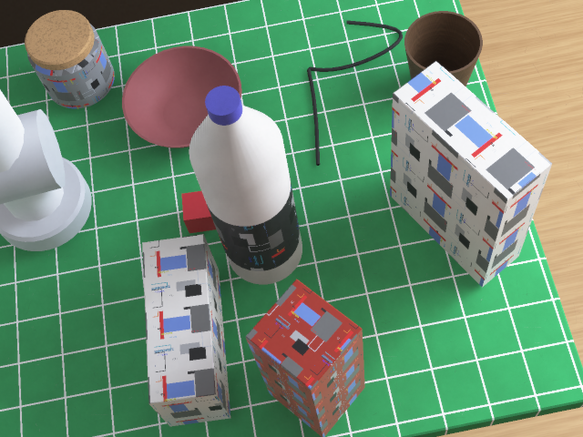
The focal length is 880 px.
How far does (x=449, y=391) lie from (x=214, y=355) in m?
0.254

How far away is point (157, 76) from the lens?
3.682 ft

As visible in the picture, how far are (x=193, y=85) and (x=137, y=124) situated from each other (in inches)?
3.79

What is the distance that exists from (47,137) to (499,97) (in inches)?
49.59

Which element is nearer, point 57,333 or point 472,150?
point 472,150

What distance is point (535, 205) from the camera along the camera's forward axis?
87.1 cm

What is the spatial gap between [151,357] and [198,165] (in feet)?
0.679

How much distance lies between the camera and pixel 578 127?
192.2 centimetres

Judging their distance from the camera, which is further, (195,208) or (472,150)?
(195,208)

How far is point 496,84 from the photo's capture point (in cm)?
199.0

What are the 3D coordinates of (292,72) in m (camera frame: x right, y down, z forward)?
(0.002, -0.188, 1.131)

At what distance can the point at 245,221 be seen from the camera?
2.813 feet

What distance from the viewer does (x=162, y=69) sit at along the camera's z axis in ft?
3.683

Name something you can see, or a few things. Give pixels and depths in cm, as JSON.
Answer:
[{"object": "cube", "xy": [196, 213], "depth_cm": 101.4}, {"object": "bowl", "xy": [174, 93], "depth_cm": 112.7}, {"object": "box", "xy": [184, 331], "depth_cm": 88.4}]

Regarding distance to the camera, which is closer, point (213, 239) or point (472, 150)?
point (472, 150)

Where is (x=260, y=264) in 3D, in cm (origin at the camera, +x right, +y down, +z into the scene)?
(-3.4, 5.0, 95.3)

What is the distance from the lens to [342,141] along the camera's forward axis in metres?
1.079

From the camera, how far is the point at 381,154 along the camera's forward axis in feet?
3.500
